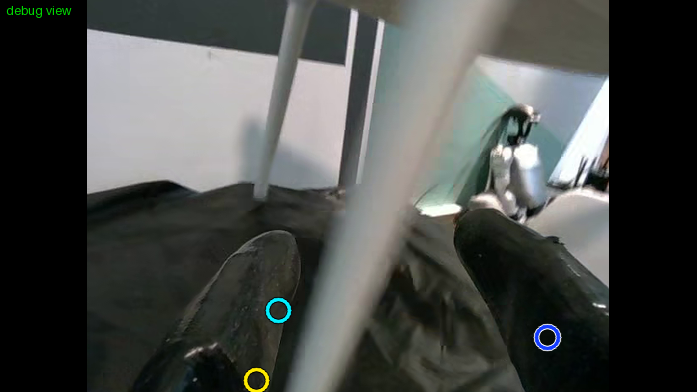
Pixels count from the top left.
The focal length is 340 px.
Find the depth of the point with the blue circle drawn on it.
That's 63 millimeters.
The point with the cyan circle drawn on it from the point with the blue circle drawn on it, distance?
Roughly 58 millimeters in a straight line.
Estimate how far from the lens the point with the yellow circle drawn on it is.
Somewhere near 67 millimeters.
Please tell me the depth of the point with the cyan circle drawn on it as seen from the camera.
About 83 millimeters.
